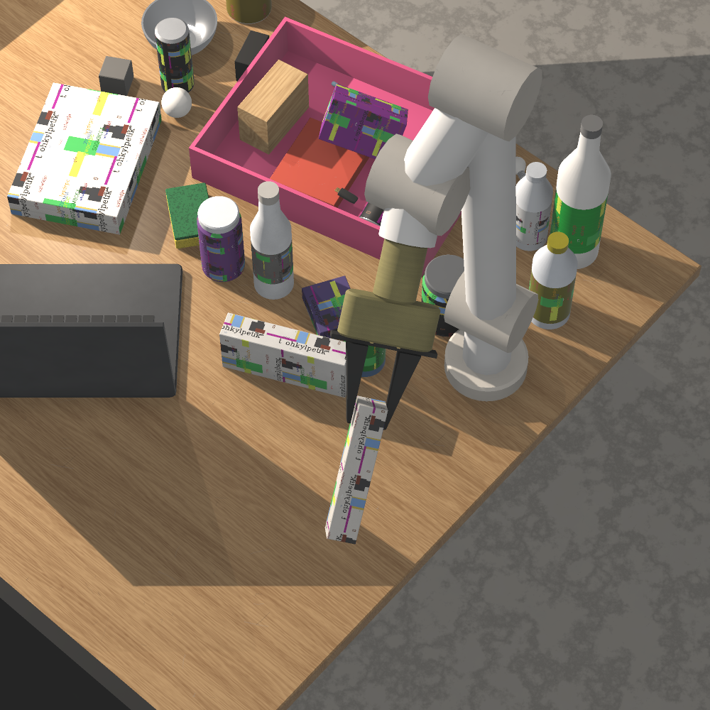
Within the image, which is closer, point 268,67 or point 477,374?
point 477,374

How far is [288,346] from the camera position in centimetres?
294.4

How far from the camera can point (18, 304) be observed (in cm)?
307.5

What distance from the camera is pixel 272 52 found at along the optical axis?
3.295 meters

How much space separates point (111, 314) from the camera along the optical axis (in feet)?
10.055

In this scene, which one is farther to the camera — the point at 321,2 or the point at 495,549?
the point at 321,2

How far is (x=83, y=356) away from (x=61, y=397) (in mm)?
136

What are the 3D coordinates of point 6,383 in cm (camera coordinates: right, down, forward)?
(-49.8, 4.0, 295.7)

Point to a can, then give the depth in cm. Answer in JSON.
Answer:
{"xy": [174, 54], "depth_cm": 321.5}

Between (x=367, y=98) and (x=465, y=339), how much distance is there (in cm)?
45.8

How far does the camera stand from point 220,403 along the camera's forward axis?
299.6cm

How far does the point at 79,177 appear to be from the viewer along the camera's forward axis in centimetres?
316.0

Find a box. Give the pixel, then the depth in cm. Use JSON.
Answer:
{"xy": [356, 470], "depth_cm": 258.0}

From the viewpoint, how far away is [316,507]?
9.528 feet

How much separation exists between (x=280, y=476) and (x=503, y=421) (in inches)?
13.08

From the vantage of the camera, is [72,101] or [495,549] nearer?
[72,101]

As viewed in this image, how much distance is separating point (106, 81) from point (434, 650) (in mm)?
1205

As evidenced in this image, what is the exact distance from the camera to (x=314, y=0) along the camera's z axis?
4601mm

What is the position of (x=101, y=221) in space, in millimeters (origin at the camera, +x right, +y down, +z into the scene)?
(-384, -202, 3139)
